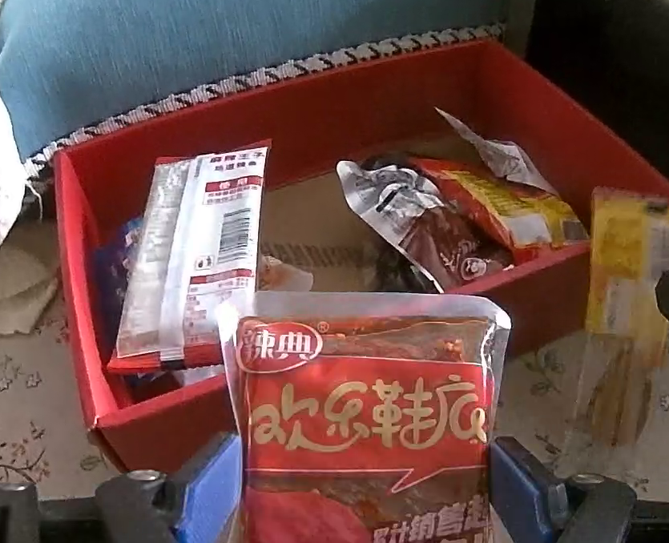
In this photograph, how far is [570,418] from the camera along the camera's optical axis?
0.26 metres

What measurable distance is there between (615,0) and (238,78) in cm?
23.7

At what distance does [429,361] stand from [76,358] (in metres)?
0.13

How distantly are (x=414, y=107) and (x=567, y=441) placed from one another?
231mm

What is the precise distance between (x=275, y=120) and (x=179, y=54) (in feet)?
0.23

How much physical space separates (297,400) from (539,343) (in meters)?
0.17

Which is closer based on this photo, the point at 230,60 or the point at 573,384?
the point at 573,384

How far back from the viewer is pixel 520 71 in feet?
1.13

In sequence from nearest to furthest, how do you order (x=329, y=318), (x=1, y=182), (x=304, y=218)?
(x=329, y=318)
(x=1, y=182)
(x=304, y=218)

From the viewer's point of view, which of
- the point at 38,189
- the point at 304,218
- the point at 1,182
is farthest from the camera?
the point at 304,218

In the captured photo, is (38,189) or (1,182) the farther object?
(38,189)

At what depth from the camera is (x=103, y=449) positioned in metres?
0.20

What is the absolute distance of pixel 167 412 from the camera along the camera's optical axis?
19.3 centimetres

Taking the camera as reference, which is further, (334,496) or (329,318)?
(329,318)

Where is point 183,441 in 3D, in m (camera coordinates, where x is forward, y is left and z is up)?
(0.209, 0.056, -0.062)

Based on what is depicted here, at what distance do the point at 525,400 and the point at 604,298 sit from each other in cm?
6.6

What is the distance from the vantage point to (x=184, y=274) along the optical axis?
0.24 metres

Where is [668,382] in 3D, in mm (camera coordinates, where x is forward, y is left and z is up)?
(268, -171, -55)

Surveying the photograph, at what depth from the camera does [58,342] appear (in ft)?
0.97

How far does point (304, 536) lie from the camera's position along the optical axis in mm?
136

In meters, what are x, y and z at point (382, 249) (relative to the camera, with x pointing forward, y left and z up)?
(0.319, -0.026, 0.012)

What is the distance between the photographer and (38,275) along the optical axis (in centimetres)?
31.5

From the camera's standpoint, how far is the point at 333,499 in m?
0.14
